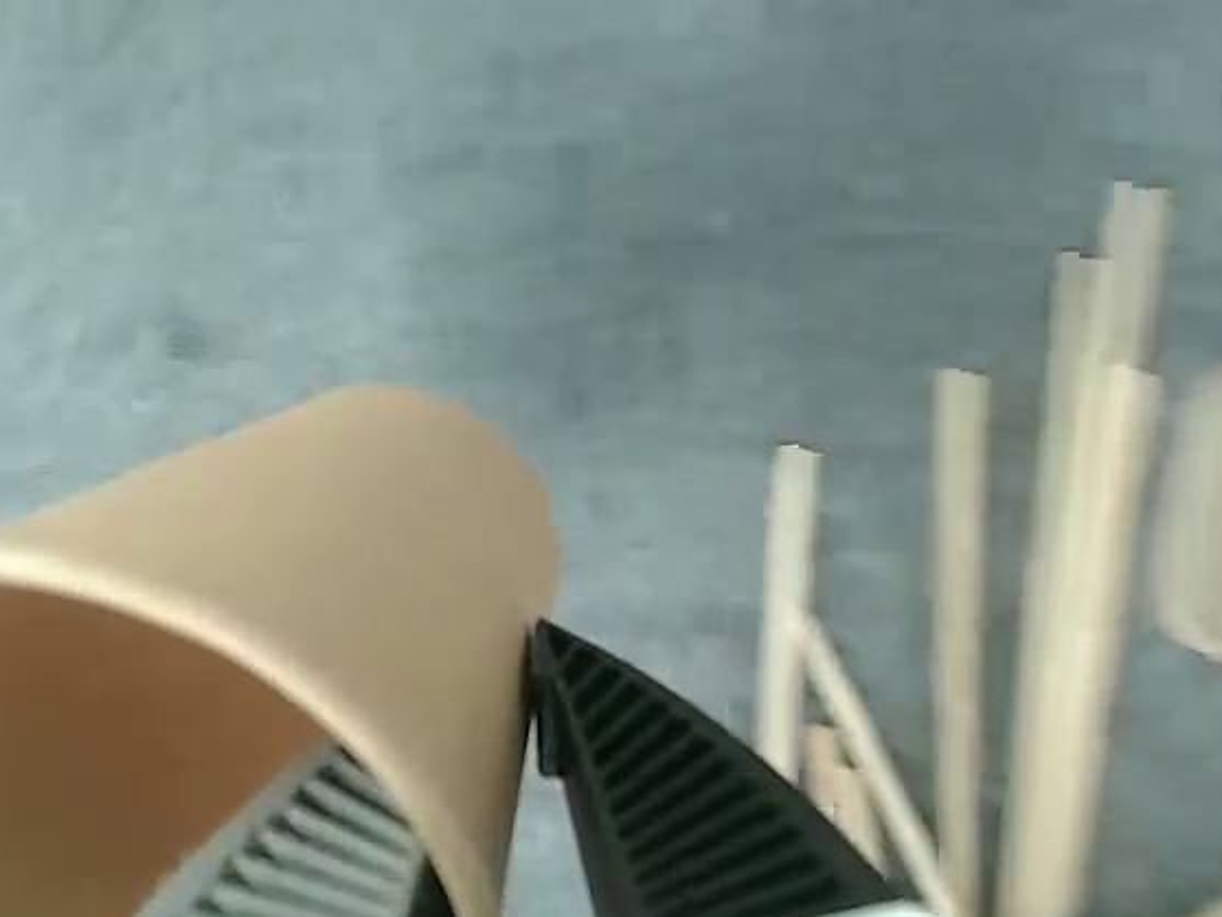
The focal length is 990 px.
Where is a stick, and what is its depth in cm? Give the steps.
Pixel: (962, 393)
Endpoints: (952, 891), (961, 371)
Size in pixels = √((961 - 952)² + (891 - 371)²) = 520 px
Real size ≈ 12.9 cm
Distance = focal length · real size / size in pixels = 990 · 12.9 / 520 = 24.6 cm
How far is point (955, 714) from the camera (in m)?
0.244
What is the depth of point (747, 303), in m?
0.244
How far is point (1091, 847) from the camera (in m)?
0.247
